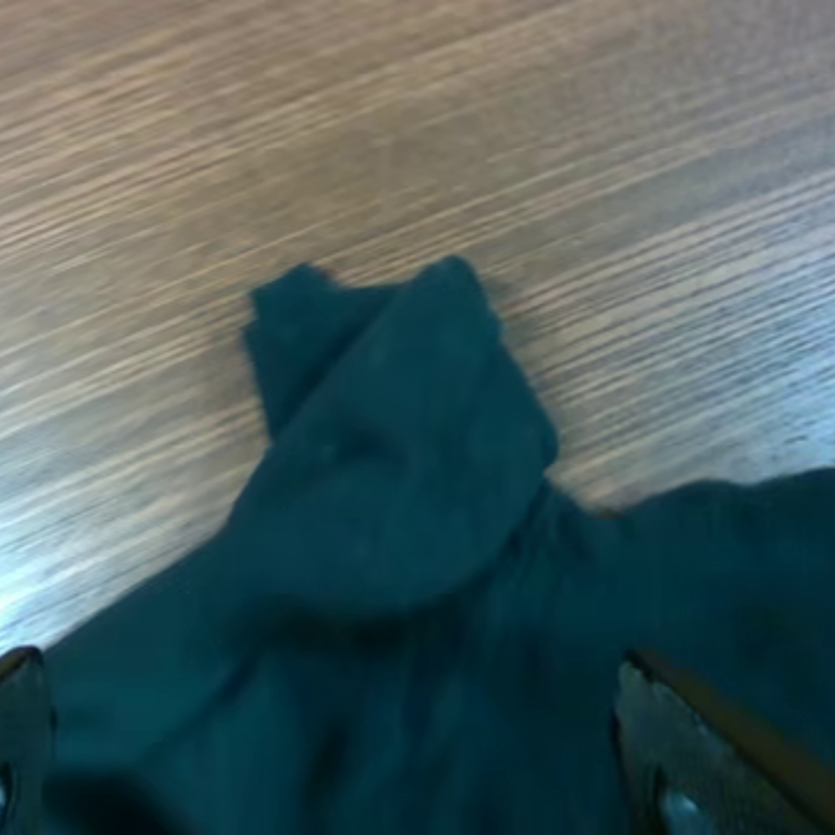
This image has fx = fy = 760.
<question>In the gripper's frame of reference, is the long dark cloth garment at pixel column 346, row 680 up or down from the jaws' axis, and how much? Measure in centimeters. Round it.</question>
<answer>Down 4 cm.</answer>
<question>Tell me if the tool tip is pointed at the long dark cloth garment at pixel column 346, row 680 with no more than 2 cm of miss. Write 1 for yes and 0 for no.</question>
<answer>0</answer>
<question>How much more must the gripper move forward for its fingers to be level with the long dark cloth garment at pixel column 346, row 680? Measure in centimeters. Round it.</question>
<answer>~4 cm.</answer>
